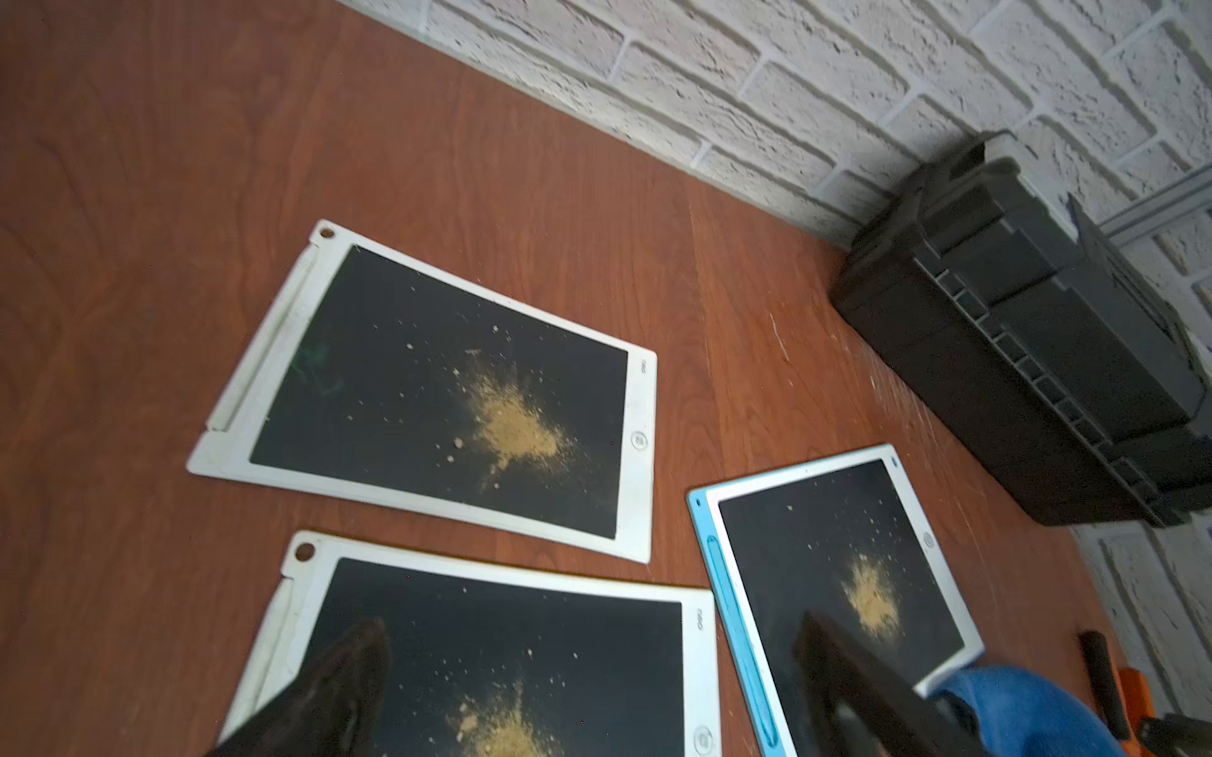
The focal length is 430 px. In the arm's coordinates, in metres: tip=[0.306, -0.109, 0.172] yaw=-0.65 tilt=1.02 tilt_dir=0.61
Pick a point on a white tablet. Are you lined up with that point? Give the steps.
White tablet: pixel (497, 627)
Where the gripper would land if it went straight down: (462, 627)
Gap right in the picture: about 0.018 m
Gap up in the picture: about -0.001 m
Picture right, in the arm's axes = (cos(yaw), sin(yaw)) = (cos(-0.65), sin(-0.65)) = (0.796, -0.605)
Picture up, in the arm's axes = (-sin(yaw), cos(yaw)) = (0.605, 0.796)
Move = gap right * picture right + gap up * picture up = 0.018 * (0.796, -0.605) + (-0.001) * (0.605, 0.796) = (0.014, -0.012) m
Goal = tip + move = (0.306, -0.109) + (0.014, -0.012) = (0.320, -0.121) m
Length of the move = sqrt(0.014^2 + (-0.012)^2) = 0.018 m
Lined up (within 0.02 m)? 0.018 < 0.02, so yes
